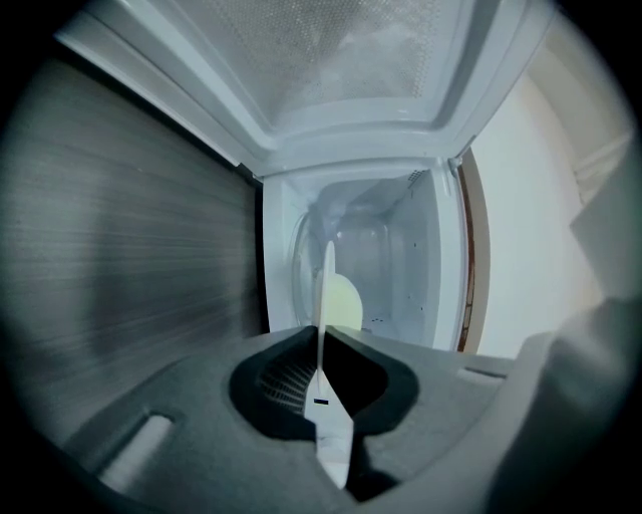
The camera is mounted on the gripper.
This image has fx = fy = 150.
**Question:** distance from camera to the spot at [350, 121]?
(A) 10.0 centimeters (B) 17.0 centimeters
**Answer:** A

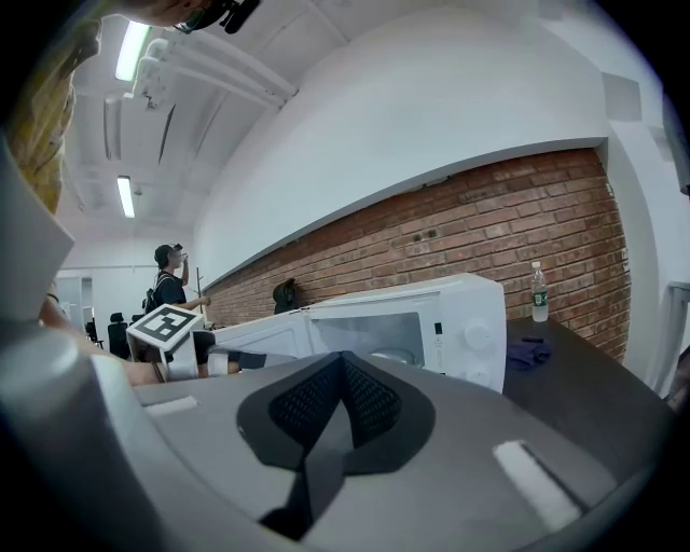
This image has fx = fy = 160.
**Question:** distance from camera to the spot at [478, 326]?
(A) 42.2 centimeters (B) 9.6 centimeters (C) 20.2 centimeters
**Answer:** C

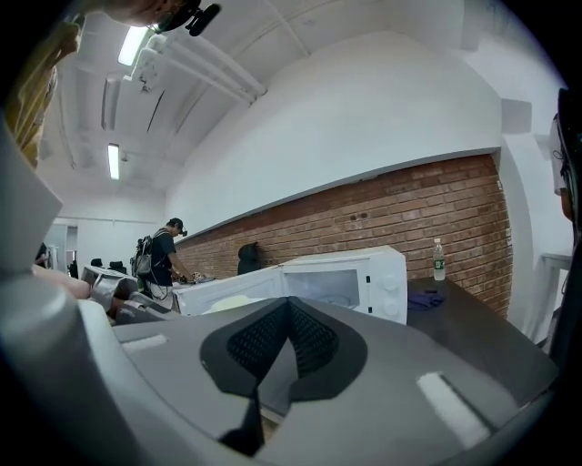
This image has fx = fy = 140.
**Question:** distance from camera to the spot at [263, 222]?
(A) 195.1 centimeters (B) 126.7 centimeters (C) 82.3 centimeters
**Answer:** B

